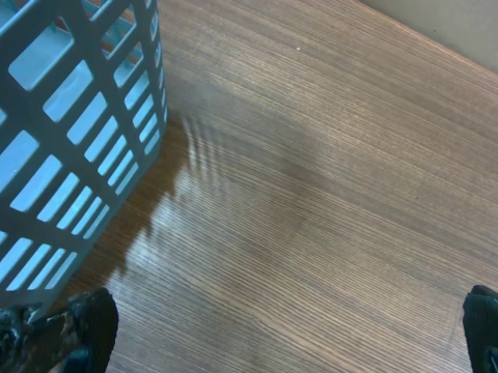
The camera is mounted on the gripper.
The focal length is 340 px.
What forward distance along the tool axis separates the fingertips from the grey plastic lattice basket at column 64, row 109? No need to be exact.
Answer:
About 73 mm, forward only.
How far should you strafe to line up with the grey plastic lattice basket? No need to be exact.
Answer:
Something like 98 mm to the left.
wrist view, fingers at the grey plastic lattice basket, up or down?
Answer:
Up from the camera's view.
